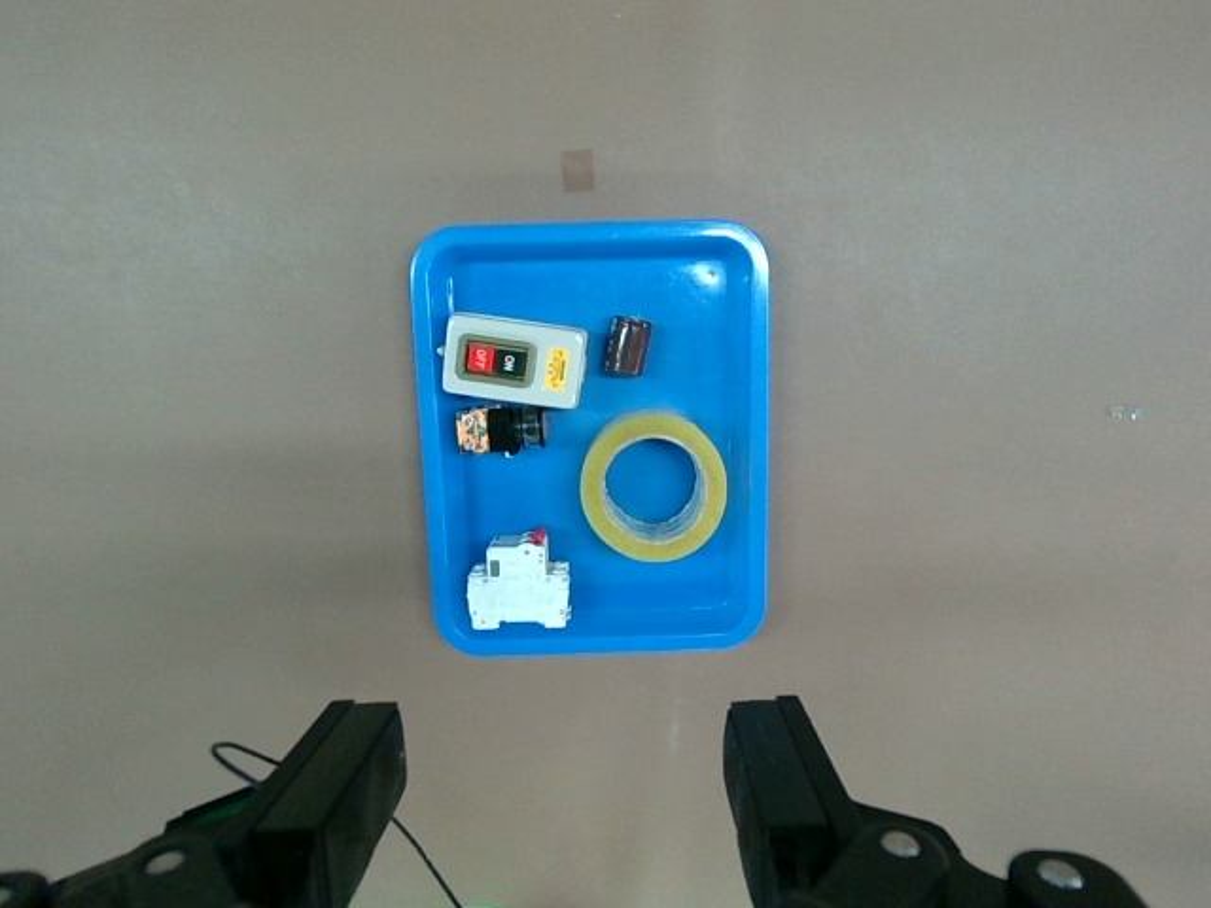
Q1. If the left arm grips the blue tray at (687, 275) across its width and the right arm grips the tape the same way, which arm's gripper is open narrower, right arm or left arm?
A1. right arm

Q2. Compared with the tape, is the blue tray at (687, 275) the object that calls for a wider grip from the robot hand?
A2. yes

